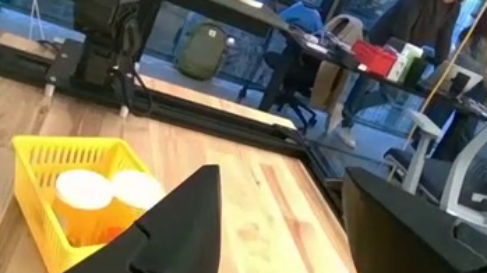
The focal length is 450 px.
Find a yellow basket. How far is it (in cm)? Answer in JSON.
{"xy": [49, 155], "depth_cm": 42.7}
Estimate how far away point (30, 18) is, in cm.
279.9
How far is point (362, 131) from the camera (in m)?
3.846
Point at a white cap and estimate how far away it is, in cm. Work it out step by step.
Location: (84, 187)
Edges: (56, 190), (110, 190)
Apparent span = 110 - 56 = 54 px
Real span ≈ 4.1 cm
Depth = focal length · real span / apparent span = 450 · 4.1 / 54 = 34.2 cm
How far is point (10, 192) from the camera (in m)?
0.418
